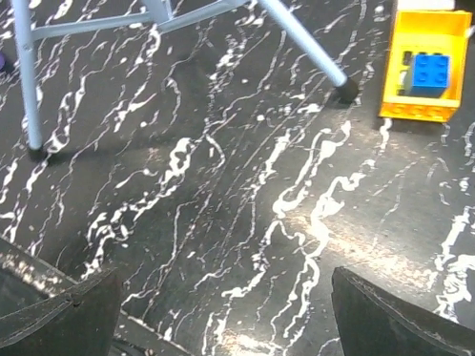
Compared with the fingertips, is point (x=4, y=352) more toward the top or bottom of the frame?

Point (x=4, y=352) is closer to the bottom edge than the fingertips.

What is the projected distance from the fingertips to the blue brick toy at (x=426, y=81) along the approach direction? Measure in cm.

The blue brick toy at (x=426, y=81) is 24.3cm ahead.

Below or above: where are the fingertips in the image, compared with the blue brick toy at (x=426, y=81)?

The fingertips appear below the blue brick toy at (x=426, y=81) in the image.

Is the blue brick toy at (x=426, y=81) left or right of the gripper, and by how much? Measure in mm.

Something like 183mm right.

